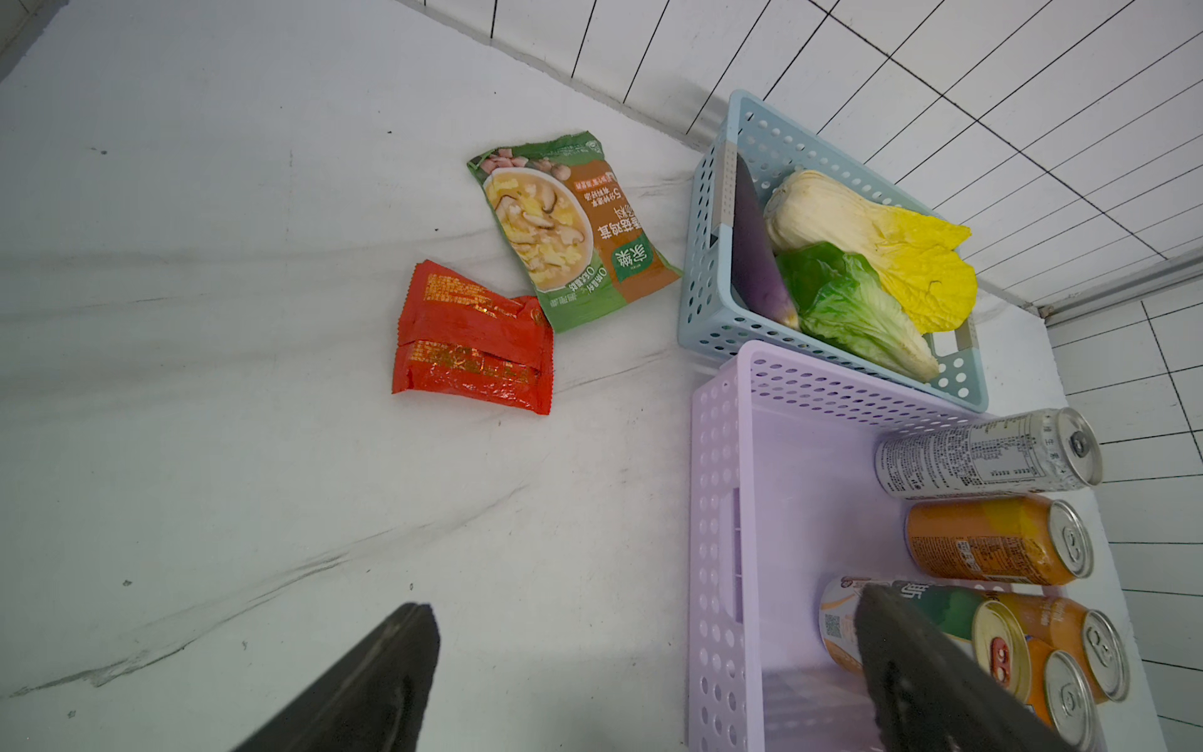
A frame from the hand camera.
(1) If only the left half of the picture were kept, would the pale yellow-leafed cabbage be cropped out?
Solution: yes
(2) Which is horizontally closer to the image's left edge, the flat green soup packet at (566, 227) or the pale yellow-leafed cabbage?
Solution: the flat green soup packet
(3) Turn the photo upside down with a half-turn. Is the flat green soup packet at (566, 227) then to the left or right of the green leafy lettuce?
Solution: right
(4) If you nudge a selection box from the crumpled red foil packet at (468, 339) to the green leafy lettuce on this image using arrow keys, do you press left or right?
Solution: right
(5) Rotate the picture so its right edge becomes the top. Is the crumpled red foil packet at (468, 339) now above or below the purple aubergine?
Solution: below
